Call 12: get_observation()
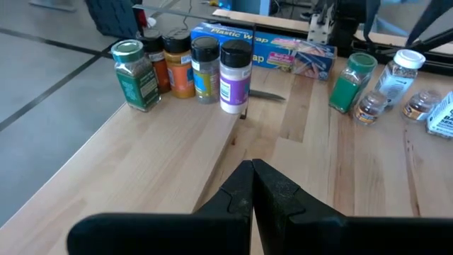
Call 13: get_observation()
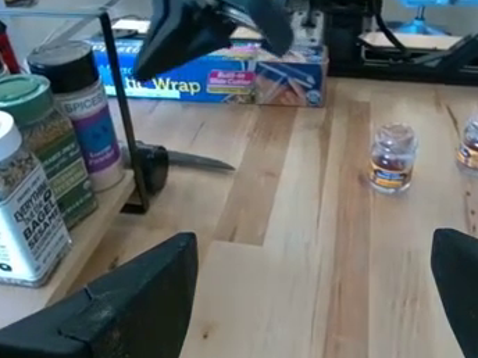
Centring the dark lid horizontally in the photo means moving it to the right.
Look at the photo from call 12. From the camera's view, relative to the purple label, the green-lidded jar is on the left.
